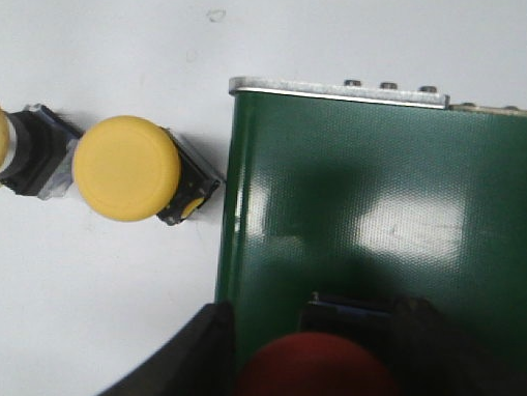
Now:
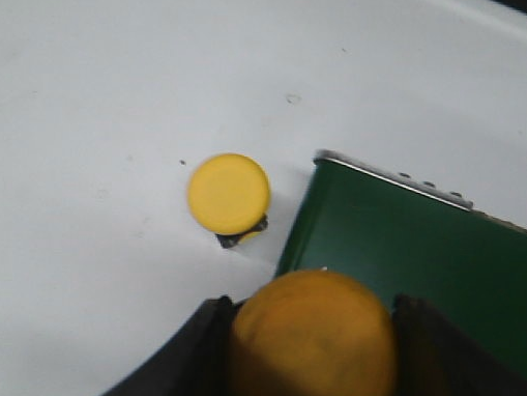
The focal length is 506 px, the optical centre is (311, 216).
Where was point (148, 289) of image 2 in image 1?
[112, 287]
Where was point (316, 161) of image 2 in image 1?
[232, 93]
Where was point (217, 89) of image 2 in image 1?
[123, 30]
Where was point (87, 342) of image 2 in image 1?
[65, 357]
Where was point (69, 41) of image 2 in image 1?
out of view
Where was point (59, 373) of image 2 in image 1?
[47, 395]
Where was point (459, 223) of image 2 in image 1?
[438, 127]
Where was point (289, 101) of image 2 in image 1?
[212, 19]
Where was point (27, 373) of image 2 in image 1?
out of view
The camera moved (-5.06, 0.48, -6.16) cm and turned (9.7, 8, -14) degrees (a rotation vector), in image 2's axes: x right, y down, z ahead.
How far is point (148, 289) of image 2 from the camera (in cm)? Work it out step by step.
In image 1: (112, 287)
Lens distortion: small
Corrected for the turn = (112, 287) rotated by (-9.7, -8, 14) degrees = (-6, 319)
Parallax in x = -6 - 148 = -154 px
Pixels from centre = -6 - 311 = -317 px
Depth = (focal length * move right - pixels from centre * move ahead) / parallax = (506 * (-5.06) - (-317) * (-6.16)) / (-154) = (-2560.36 - 1952.72) / (-154) = -4513.08 / (-154) = 29.3 cm
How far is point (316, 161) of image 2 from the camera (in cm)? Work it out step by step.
In image 1: (232, 93)
Lens distortion: small
Corrected for the turn = (232, 93) rotated by (-9.7, -8, 14) degrees = (184, 154)
Parallax in x = 184 - 316 = -132 px
Pixels from centre = 184 - 311 = -127 px
Depth = (focal length * move right - pixels from centre * move ahead) / parallax = (506 * (-5.06) - (-127) * (-6.16)) / (-132) = (-2560.36 - 782.32) / (-132) = -3342.68 / (-132) = 25.3 cm
